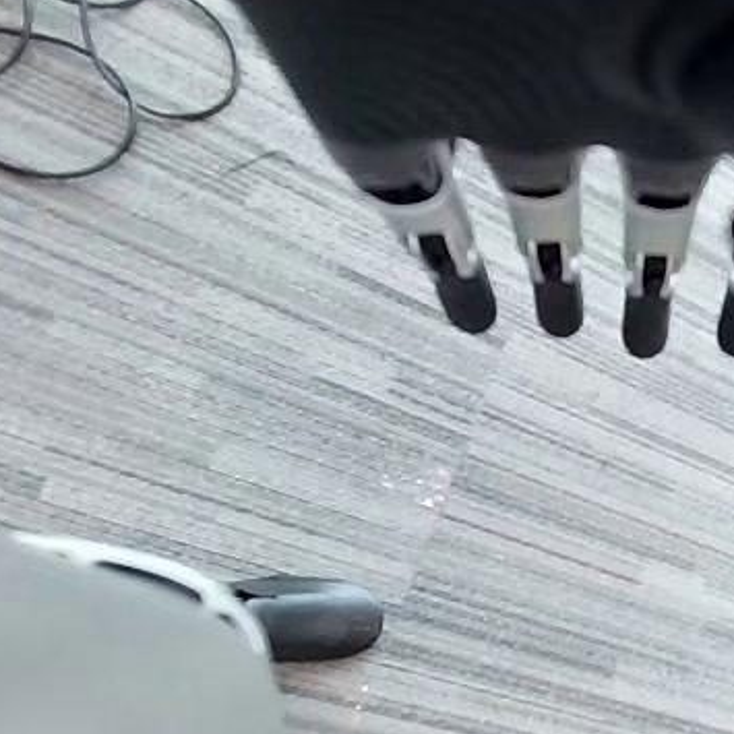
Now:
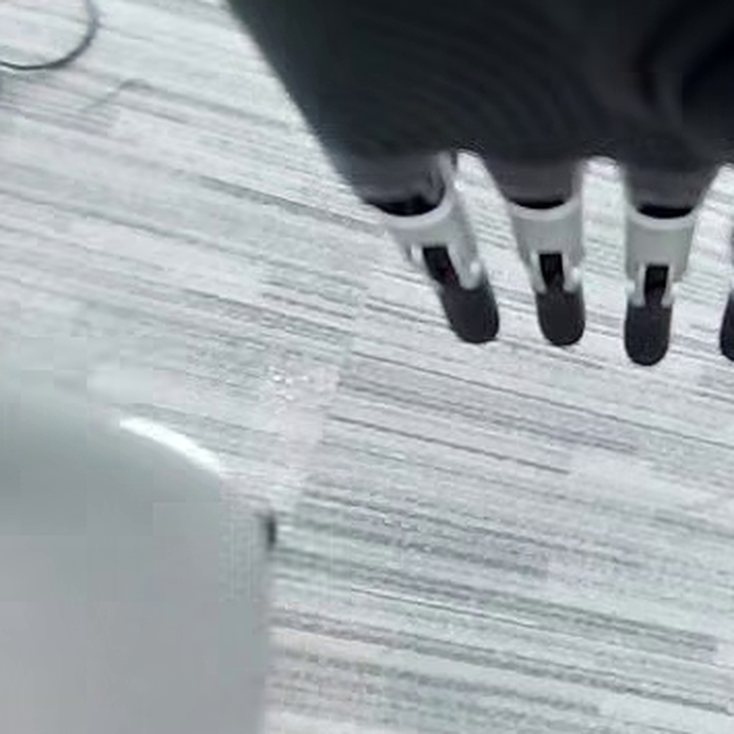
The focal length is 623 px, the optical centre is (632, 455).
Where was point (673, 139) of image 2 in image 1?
on the gripper
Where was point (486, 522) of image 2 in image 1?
[568, 623]
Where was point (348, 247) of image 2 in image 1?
[470, 354]
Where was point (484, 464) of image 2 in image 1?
[571, 570]
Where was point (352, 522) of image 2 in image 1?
[453, 616]
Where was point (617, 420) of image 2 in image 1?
[681, 539]
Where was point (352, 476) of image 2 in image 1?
[456, 573]
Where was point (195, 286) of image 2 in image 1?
[324, 373]
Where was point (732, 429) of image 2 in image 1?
out of view
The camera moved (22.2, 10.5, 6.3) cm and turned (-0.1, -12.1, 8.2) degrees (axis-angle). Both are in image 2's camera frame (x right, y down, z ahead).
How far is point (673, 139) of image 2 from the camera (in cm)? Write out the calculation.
Match in image 1: it moves with the camera, so can't triangulate
Estimated depth ≈ 7.0 cm
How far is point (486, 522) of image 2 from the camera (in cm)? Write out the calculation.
Match in image 1: (568, 623)
Lens distortion: small
With the camera's turn undone = (568, 623) rotated by (0.1, 12.1, -8.2) degrees = (724, 621)
Shift in x = 724 - 486 = 238 px
Pixels from centre = 724 - 632 = 92 px
Depth = (focal length × move right - pixels from centre × move ahead) / shift = (623 × 22.2 - 92 × 6.3) / 238 = (13830.6 - 579.6) / 238 = 13251 / 238 = 55.7 cm
